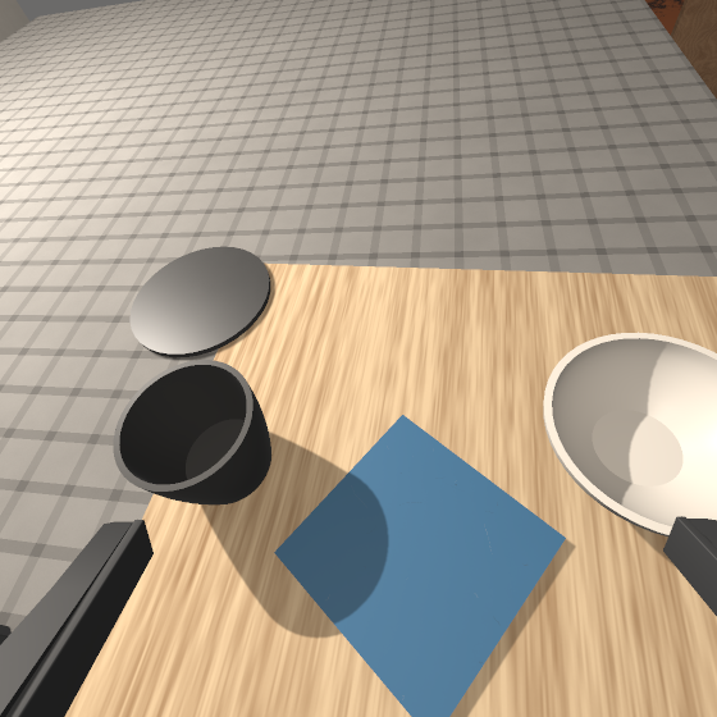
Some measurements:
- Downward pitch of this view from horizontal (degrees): 55
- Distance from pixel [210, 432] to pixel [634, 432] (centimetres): 22.0
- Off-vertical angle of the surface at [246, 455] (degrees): 4
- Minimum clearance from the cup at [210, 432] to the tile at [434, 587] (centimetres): 3.0
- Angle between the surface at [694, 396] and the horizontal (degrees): 43
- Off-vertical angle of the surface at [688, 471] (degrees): 59
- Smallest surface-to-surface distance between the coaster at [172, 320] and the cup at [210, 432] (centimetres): 5.5
